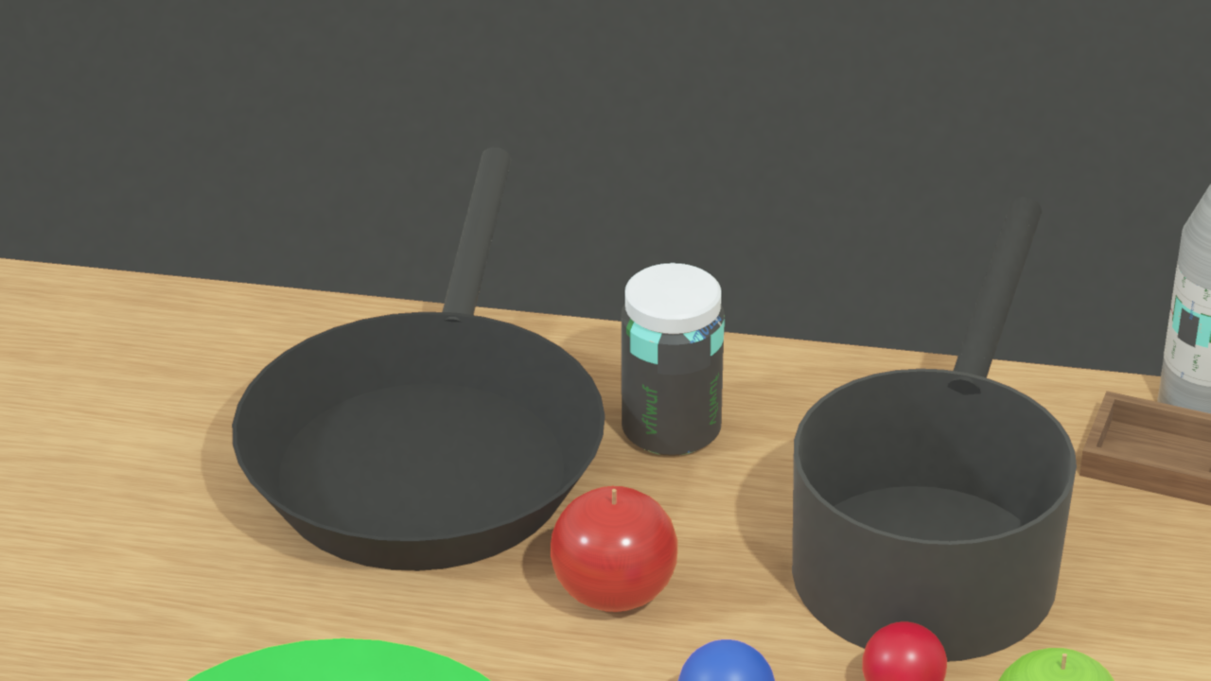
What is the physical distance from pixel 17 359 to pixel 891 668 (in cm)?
67.4

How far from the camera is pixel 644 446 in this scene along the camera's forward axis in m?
1.78

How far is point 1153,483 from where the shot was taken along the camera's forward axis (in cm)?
174.6

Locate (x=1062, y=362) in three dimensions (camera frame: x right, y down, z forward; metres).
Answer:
(0.545, 0.026, 3.221)

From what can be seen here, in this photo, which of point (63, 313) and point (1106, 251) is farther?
point (1106, 251)

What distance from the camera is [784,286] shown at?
335.2 cm

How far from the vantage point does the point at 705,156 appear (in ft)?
11.79

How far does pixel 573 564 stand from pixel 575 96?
2.15m

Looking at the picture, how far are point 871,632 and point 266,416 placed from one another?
0.43 meters

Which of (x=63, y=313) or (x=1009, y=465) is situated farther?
(x=63, y=313)

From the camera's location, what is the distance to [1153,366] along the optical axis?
3215 millimetres

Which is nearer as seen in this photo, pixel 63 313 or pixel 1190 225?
pixel 1190 225

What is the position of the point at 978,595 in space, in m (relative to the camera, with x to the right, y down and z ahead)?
(0.220, 0.150, 1.593)

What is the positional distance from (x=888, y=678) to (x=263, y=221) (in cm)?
203.2

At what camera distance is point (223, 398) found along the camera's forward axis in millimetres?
1835

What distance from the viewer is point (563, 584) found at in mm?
1643

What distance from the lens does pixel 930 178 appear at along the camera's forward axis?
11.643 ft
